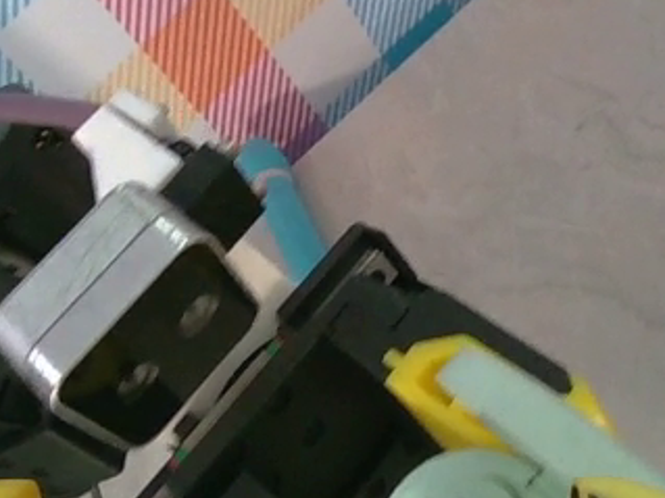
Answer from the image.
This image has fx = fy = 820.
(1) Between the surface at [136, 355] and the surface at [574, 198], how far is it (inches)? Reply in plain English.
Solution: I get 17.5 inches.
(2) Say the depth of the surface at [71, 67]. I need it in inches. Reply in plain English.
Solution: Close to 26.7 inches.
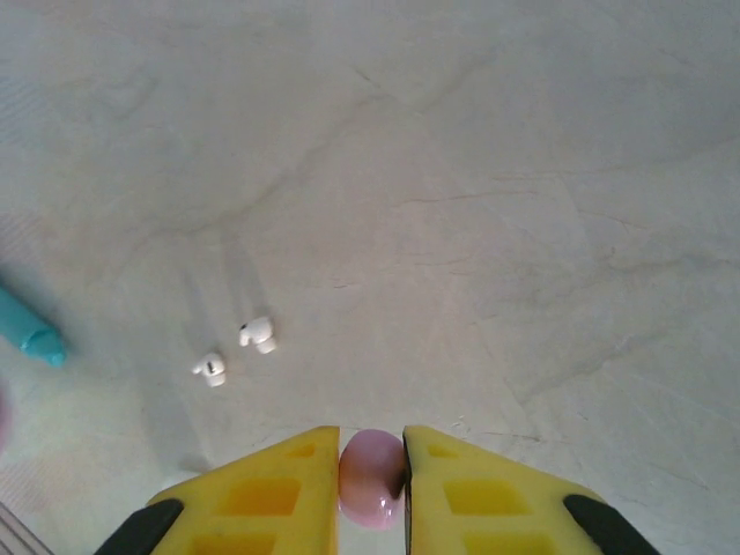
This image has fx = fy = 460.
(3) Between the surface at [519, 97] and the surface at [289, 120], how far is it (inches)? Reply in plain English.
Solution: I get 5.4 inches.
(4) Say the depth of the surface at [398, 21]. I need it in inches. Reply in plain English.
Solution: Close to 9.1 inches.
